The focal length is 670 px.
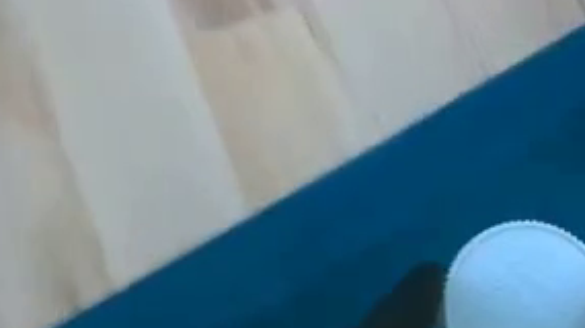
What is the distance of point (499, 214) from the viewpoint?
0.208m

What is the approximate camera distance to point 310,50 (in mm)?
226

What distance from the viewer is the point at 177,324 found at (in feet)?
0.628

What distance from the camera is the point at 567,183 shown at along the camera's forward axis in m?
0.209

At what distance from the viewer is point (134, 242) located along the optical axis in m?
0.212

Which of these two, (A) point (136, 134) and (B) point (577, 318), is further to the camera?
(A) point (136, 134)

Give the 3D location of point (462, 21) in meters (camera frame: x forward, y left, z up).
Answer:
(0.226, -0.060, 0.050)

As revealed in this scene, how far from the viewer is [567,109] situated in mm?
212

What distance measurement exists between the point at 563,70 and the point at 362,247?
8.3 cm

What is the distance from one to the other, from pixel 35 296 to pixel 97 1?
0.095 meters

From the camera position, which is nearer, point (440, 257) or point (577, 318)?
point (577, 318)

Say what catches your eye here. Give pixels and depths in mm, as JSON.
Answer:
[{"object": "white cap", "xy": [526, 310], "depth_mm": 94}]

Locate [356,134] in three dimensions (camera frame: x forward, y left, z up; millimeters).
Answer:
(217, -21, 10)

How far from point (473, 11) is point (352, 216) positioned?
0.288ft

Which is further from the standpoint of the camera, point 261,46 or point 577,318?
point 261,46

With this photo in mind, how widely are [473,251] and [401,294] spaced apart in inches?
0.67

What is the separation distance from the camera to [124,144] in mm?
220

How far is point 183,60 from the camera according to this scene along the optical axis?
227 mm
